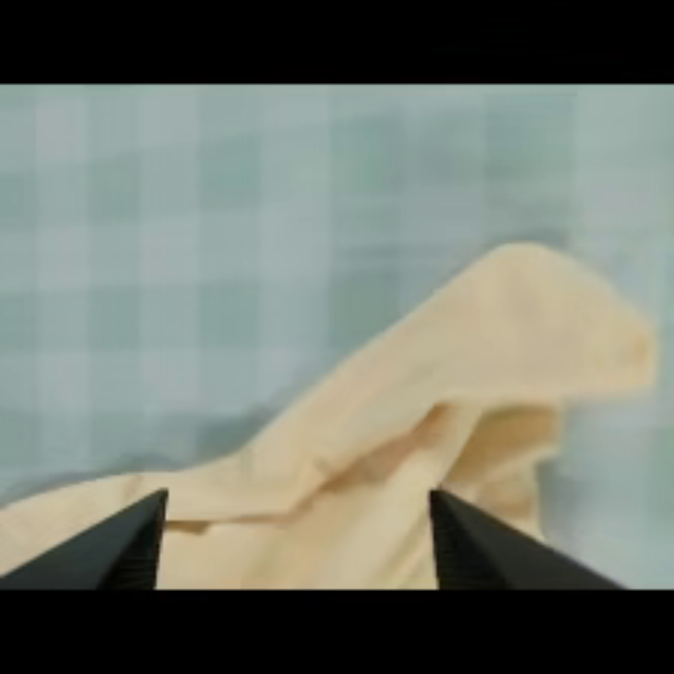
In this image, the depth of point (434, 160) is roughly 0.34 metres.
Of point (206, 452) and point (455, 166), the camera is closer to point (455, 166).
The camera sees point (528, 513) at a depth of 0.34 metres.
From the camera's viewpoint, the farther of point (546, 522) and point (28, 314) is point (28, 314).
Point (609, 362) is at a depth of 0.32 metres.
